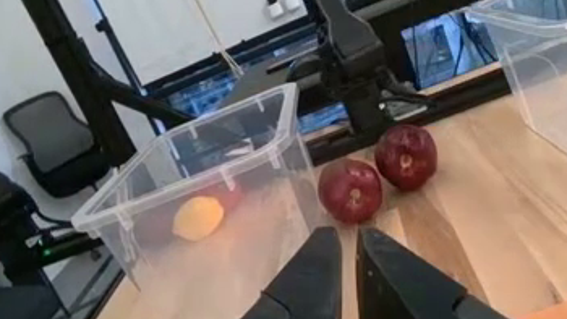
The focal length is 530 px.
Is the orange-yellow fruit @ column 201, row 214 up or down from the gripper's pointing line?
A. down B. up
A
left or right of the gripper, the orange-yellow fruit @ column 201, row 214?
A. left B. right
A
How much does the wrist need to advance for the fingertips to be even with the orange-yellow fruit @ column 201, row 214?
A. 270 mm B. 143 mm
A
